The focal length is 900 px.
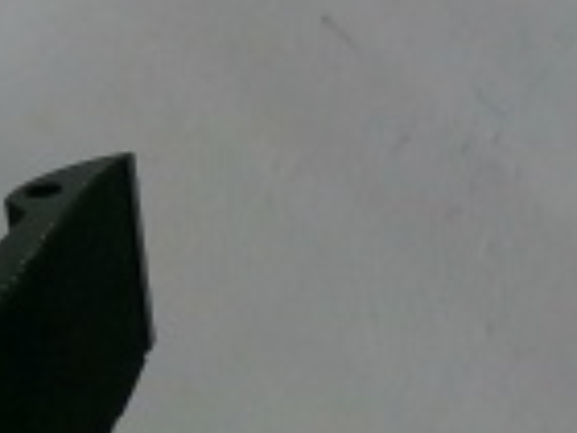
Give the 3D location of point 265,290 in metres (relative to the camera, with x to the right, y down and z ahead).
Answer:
(-0.006, 0.022, 0.279)

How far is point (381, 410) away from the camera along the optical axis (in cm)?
27.9

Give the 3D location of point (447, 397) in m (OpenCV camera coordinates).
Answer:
(0.050, 0.056, 0.278)

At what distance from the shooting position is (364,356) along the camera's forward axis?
27.9 centimetres

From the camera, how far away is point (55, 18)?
27.8cm

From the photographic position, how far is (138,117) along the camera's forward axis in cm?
27.8

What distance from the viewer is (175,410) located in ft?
0.919

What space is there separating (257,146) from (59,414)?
0.646 ft

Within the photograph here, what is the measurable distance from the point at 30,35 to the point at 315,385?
137 millimetres

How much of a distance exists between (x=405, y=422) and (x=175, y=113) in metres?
0.118

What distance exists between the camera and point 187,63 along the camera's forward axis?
0.910 ft

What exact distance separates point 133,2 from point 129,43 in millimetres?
13

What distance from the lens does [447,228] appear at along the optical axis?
277 millimetres

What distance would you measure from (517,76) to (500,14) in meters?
0.020

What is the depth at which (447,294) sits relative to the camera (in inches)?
10.92

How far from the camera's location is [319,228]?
27.8cm

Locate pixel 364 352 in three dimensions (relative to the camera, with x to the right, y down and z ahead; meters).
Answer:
(0.024, 0.041, 0.279)

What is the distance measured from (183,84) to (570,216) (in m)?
0.127
